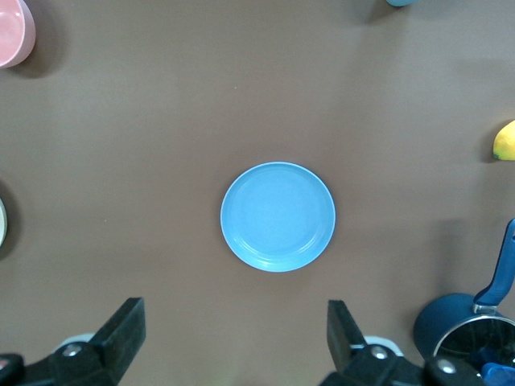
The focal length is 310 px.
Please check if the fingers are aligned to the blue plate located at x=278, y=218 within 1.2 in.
No

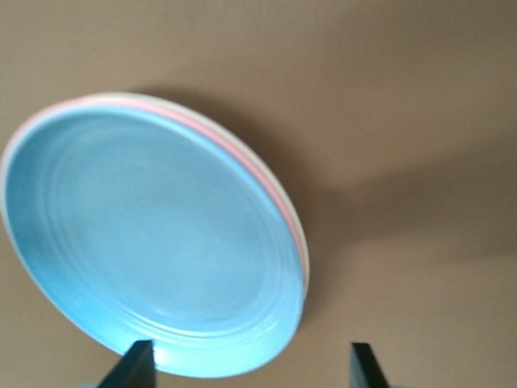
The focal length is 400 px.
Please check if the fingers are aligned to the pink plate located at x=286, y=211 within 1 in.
No

